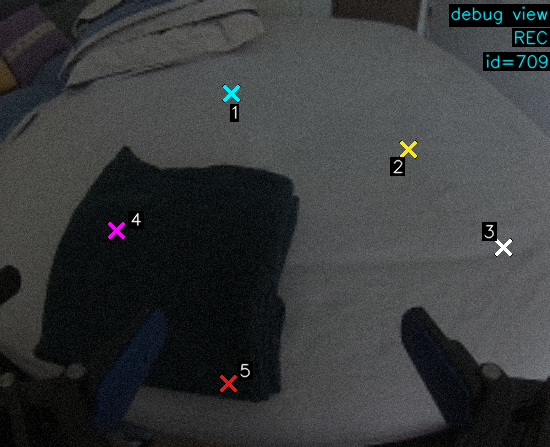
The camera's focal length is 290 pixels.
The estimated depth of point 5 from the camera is 20 centimetres.
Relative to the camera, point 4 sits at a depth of 29 centimetres.
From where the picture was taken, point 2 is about 47 centimetres away.
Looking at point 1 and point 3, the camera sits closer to point 3.
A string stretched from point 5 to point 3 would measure 40 centimetres.
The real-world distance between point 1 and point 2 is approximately 41 centimetres.
